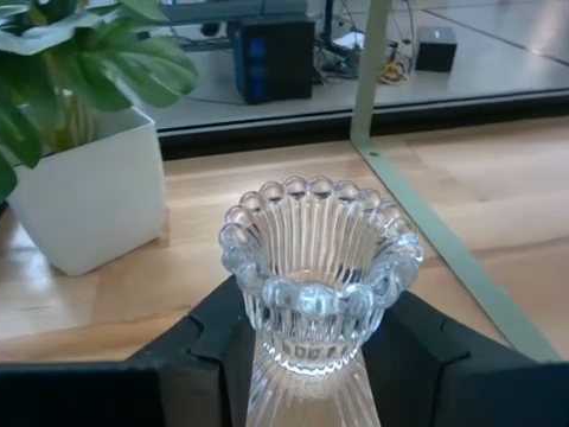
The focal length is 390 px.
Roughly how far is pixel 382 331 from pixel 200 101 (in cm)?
254.6

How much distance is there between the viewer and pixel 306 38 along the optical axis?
234.3 cm

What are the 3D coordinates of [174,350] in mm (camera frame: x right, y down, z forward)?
(-18, 22, 61)

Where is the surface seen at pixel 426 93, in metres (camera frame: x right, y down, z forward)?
(0.898, -0.765, 2.476)

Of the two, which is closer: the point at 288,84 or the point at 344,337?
the point at 344,337

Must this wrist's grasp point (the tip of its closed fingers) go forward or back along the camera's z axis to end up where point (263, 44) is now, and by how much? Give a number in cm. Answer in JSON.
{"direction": "forward", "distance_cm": 220.9}

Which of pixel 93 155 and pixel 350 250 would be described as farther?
pixel 93 155

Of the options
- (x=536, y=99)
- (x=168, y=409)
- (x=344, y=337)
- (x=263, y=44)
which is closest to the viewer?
(x=168, y=409)

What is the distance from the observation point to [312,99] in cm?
253.1

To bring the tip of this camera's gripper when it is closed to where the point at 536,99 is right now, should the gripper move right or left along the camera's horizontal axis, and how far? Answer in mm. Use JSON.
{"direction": "right", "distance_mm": 191}

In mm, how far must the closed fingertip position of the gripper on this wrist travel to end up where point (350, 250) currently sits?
16

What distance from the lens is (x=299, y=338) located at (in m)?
0.093

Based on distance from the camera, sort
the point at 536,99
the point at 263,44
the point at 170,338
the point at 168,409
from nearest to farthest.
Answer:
the point at 168,409 < the point at 170,338 < the point at 536,99 < the point at 263,44

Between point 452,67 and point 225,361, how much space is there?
10.711ft

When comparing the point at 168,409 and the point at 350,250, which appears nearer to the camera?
the point at 168,409

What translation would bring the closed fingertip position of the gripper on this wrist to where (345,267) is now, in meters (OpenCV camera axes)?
(0.012, -0.004, 0.005)

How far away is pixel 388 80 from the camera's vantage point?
107.01 inches

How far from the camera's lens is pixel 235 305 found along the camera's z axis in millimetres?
80

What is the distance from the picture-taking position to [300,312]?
83mm

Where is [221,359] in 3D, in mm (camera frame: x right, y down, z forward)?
(-10, 23, 60)

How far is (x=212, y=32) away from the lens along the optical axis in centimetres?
276.9

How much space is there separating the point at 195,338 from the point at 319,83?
9.411ft

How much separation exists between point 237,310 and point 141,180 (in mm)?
118

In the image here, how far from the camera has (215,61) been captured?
300.1 cm

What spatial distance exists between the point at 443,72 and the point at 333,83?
786 millimetres

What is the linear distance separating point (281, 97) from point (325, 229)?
2535 millimetres

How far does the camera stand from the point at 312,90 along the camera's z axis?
260.7 centimetres
